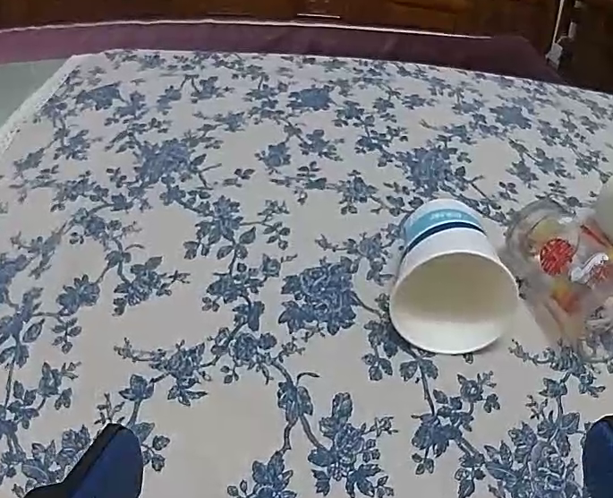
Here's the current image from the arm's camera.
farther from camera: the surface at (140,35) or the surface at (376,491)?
the surface at (140,35)
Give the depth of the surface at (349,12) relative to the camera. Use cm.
about 126.2cm
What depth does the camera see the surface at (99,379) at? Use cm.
about 28.2cm
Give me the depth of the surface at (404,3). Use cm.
about 124.8cm
